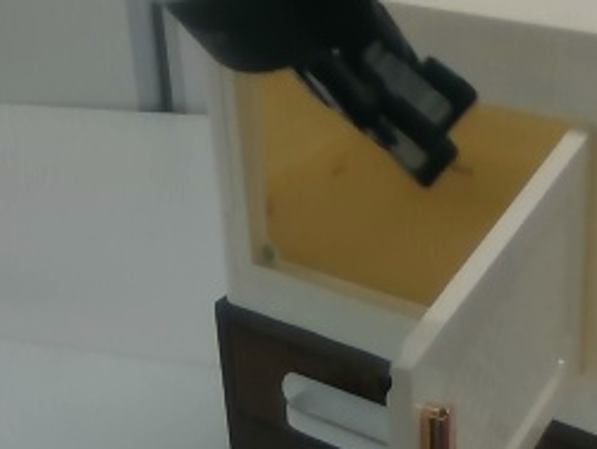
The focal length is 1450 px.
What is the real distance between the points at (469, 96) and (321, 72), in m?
0.054
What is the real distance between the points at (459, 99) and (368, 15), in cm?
4.4
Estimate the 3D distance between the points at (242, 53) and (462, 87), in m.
0.079
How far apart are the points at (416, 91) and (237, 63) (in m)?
0.064
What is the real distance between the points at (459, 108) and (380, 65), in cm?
3.2
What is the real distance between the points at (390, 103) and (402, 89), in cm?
4.7
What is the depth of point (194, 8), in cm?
48.0
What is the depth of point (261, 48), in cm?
49.4
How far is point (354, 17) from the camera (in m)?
0.492
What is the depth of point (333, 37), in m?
0.494
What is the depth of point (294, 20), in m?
0.483
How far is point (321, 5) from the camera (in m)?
0.483
